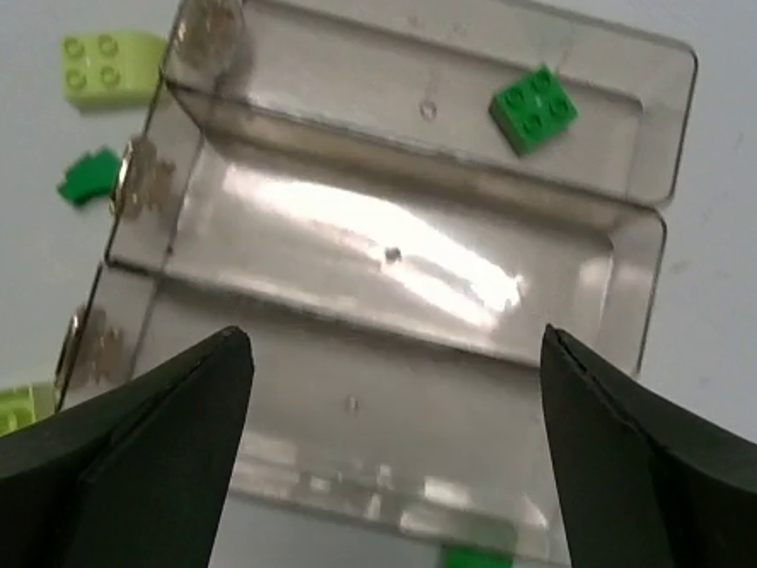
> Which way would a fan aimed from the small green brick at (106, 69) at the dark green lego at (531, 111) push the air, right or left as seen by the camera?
right
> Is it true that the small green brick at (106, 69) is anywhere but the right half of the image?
yes
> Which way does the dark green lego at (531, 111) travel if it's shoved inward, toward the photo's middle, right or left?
left
